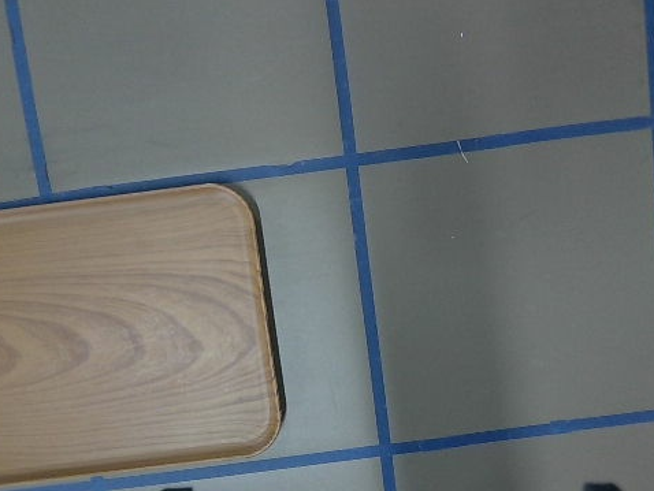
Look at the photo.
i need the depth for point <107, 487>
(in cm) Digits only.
52.7
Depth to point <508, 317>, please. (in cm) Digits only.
51.4
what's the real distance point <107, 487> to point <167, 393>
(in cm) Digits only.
9.8
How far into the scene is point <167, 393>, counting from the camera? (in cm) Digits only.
51.9
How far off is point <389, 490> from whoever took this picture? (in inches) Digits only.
20.7
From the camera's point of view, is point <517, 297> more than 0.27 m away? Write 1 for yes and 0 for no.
1
